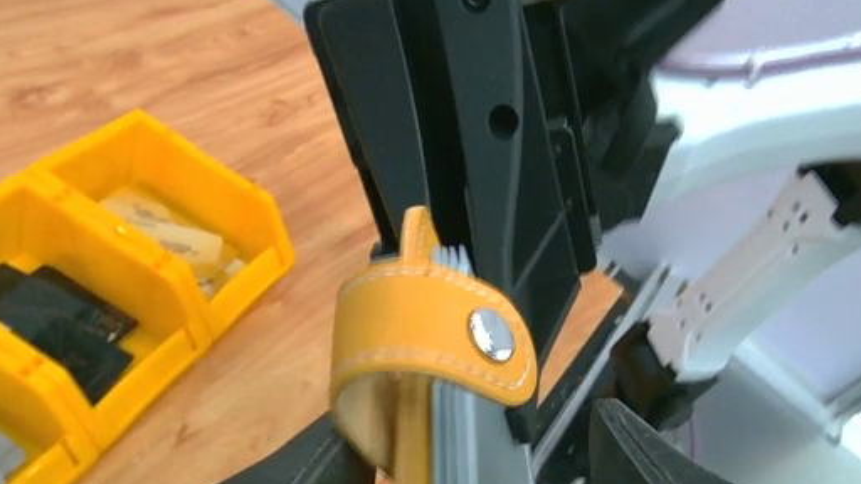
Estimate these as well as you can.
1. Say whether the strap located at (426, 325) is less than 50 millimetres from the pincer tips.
Yep.
